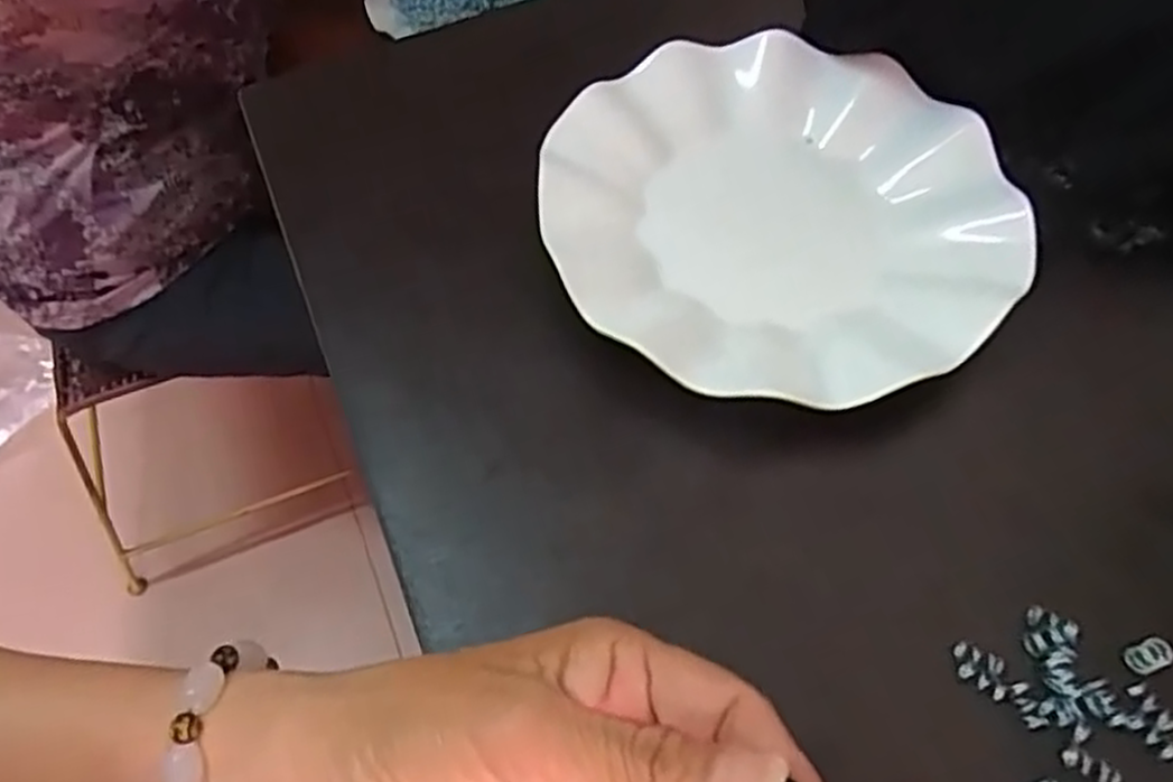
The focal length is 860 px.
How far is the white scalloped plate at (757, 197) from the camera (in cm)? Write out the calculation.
Edges: (537, 219), (1035, 219)
True span ~ 20.9 cm
Span in pixels = 1035 - 537 = 498 px
Distance = focal length * true span / span in pixels = 860 * 20.9 / 498 = 36.1 cm
